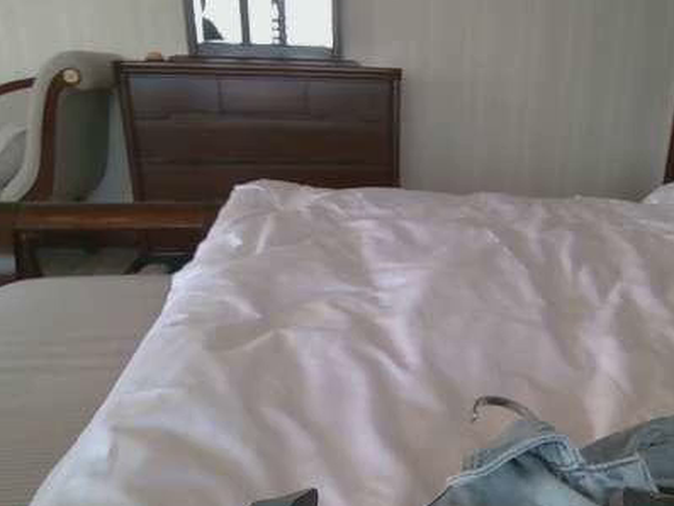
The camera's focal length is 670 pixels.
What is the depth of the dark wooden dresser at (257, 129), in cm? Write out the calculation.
Physical span ~ 112.3 cm
Endpoints: (126, 129), (398, 129)
Apparent span = 398 - 126 = 272 px
Depth = focal length * physical span / apparent span = 670 * 112.3 / 272 = 276.6 cm
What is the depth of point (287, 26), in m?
3.085
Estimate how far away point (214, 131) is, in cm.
278.7
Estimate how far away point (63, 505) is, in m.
0.397
